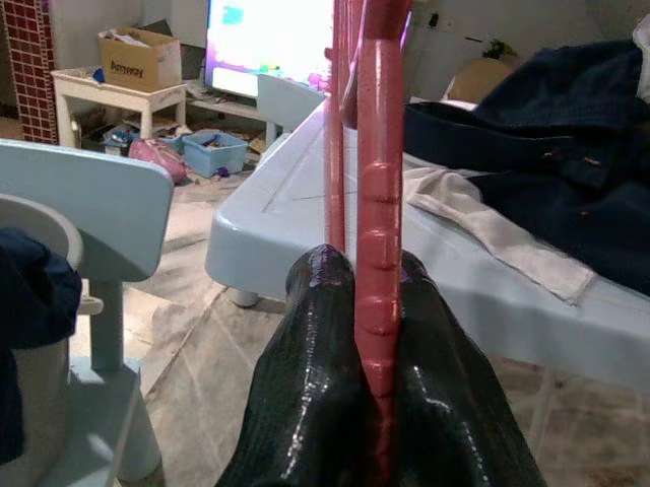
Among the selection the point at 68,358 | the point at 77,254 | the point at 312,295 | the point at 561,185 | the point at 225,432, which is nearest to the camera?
the point at 312,295

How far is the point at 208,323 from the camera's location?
3.837 feet

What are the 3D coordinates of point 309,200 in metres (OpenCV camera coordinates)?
(-0.013, -0.029, 0.292)

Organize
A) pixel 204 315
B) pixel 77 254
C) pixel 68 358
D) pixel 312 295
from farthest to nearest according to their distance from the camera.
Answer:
pixel 204 315 > pixel 68 358 > pixel 77 254 > pixel 312 295

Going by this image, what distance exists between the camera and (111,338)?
0.628 m

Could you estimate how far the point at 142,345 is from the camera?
1.048 metres

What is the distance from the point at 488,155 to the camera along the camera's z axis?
332mm

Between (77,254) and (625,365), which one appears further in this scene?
(77,254)

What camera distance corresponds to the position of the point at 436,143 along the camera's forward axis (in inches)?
13.93

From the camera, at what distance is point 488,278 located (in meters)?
0.241

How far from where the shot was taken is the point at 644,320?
236 millimetres

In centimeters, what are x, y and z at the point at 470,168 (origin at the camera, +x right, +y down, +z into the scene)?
(12.2, -6.1, 34.4)

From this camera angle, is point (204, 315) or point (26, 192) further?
point (204, 315)

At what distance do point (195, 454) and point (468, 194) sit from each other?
0.830m

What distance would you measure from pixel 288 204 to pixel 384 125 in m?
0.218

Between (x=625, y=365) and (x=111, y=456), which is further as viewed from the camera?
(x=111, y=456)

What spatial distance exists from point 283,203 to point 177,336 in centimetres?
94.5

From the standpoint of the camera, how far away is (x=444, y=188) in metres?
0.319

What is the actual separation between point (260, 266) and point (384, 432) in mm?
186

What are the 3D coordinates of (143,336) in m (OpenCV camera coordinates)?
(-0.485, 0.253, 1.073)

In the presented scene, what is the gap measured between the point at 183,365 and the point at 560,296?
0.972 meters

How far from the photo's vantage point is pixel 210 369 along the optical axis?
1036 millimetres

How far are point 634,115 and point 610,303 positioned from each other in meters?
0.172
